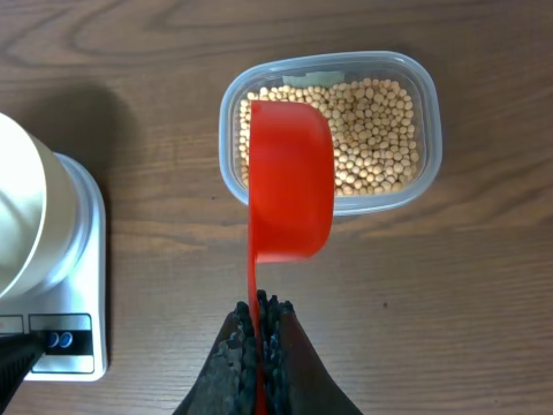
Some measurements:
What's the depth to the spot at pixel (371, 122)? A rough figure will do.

30 centimetres

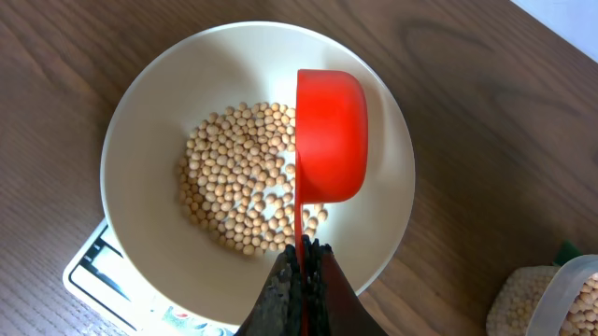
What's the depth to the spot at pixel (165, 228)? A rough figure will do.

19 centimetres

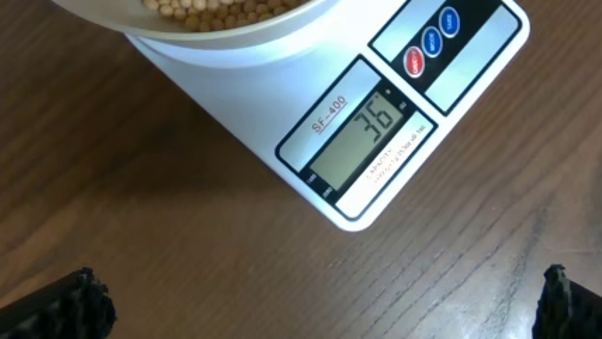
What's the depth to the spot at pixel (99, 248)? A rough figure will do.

26 centimetres

